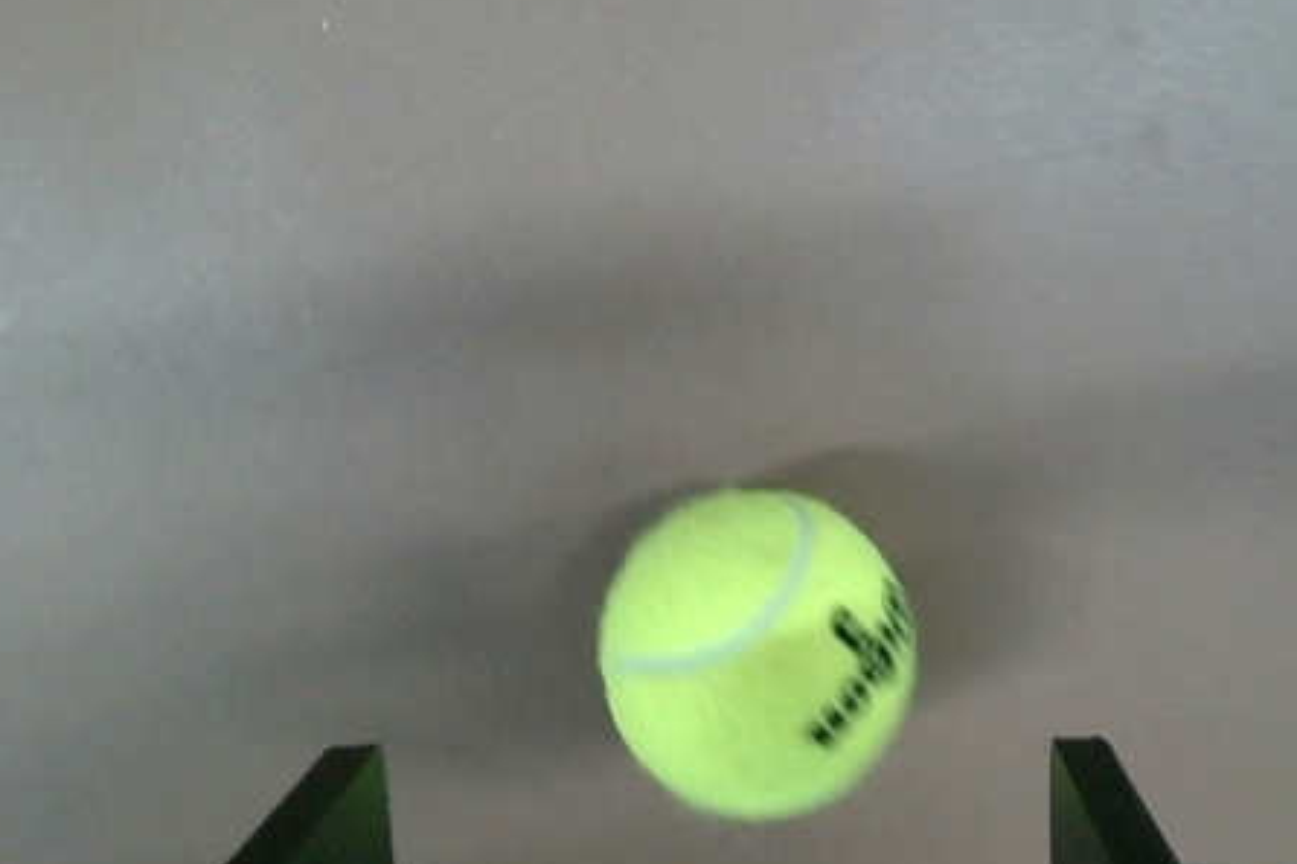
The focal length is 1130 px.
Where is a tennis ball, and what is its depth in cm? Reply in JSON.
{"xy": [760, 641], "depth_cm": 21.6}
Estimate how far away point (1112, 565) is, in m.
0.270
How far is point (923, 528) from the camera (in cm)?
27.2
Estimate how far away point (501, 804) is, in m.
0.288
